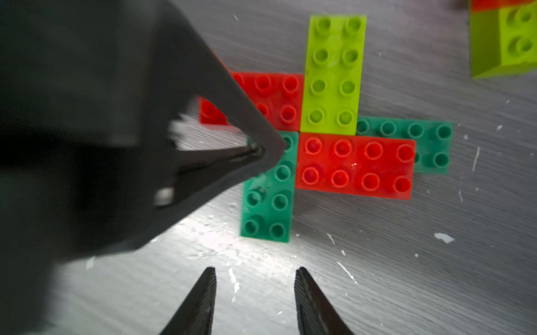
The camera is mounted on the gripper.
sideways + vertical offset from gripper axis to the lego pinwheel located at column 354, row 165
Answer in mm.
52 mm to the right; 43 mm up

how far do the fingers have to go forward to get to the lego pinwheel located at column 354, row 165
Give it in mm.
About 31 mm

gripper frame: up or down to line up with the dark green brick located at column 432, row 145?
Up

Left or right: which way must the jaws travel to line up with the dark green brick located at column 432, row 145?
Right

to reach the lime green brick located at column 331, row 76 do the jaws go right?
Yes

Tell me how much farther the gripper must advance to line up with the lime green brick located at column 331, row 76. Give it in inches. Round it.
About 2 in

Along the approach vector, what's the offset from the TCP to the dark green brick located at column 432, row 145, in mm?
About 44 mm

